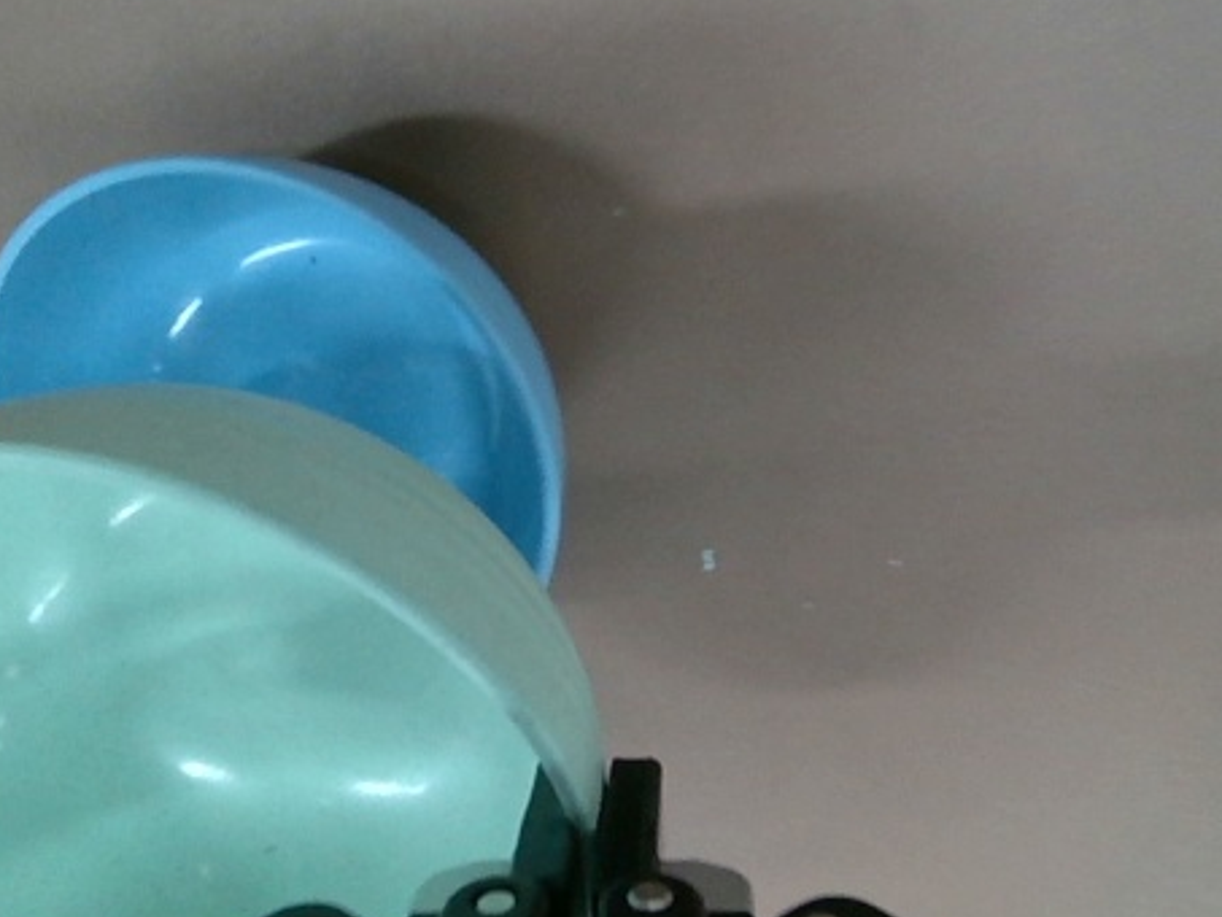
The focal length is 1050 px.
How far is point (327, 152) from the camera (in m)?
0.247
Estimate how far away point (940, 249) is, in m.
0.230
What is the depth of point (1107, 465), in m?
0.245
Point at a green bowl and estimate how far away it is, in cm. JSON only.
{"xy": [165, 662], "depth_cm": 19.2}
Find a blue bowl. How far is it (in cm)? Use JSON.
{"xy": [268, 276], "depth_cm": 24.2}
